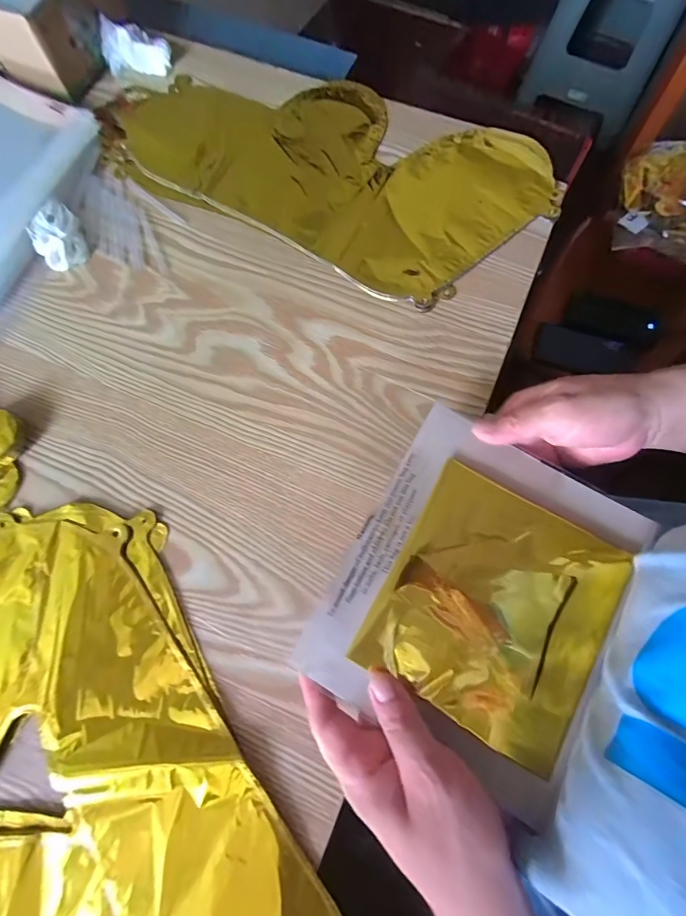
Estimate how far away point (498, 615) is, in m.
0.242
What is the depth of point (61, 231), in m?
0.357
